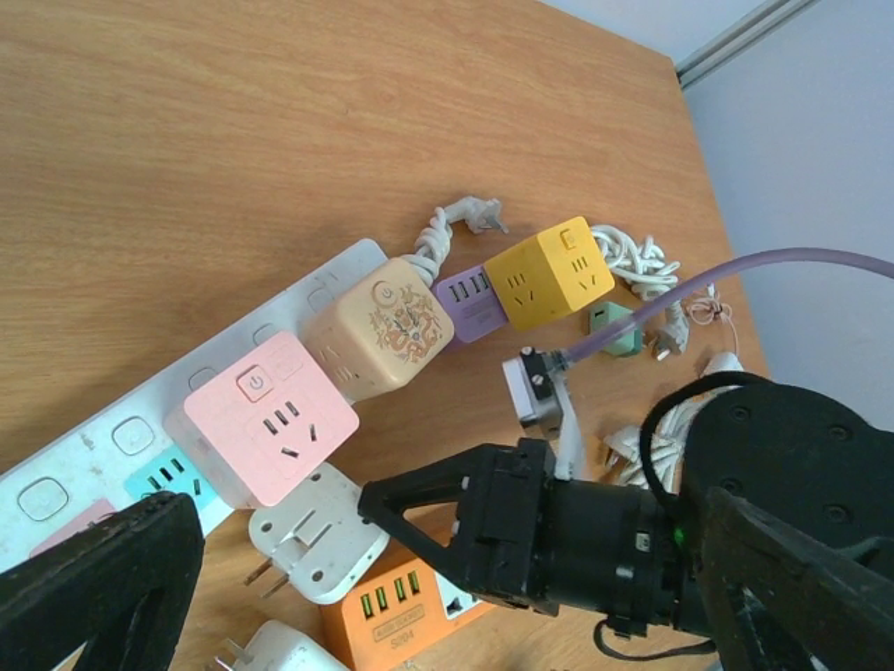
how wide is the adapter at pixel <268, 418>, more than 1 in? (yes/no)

yes

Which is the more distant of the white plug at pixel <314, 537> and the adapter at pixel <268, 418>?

the white plug

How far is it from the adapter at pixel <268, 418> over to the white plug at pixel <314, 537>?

8.0 cm

